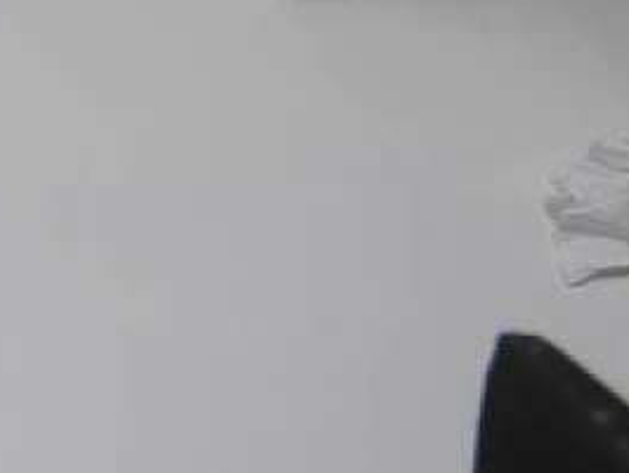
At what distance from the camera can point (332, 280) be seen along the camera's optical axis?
413 millimetres

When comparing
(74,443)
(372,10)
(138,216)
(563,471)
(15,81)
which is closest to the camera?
(563,471)

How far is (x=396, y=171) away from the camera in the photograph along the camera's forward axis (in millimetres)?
450

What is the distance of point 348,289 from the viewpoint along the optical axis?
412 mm

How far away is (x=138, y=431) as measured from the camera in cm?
36.6

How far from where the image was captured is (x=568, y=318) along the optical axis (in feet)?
1.38

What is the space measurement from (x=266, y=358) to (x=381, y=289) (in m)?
0.05

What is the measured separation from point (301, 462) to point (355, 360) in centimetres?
4.2

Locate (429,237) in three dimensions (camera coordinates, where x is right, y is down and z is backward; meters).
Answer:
(0.041, 0.000, -0.432)

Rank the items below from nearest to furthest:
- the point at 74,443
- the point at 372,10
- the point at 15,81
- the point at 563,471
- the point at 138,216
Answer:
the point at 563,471 < the point at 74,443 < the point at 138,216 < the point at 15,81 < the point at 372,10

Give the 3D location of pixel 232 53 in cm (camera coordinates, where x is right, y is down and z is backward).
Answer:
(-3.3, -7.6, -47.8)

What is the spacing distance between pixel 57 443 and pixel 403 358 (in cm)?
11.7

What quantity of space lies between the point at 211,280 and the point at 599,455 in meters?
0.31

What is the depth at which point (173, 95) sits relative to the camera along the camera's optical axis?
458mm

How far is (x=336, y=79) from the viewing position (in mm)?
477

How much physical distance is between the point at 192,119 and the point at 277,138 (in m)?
0.03

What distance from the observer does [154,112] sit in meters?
0.45

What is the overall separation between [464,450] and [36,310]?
144 mm

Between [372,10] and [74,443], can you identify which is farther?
[372,10]

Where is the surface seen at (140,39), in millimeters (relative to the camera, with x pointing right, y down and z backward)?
(-72, -82, -476)

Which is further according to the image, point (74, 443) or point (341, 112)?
point (341, 112)

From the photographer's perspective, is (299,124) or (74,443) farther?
(299,124)

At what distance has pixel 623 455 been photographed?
9.9cm
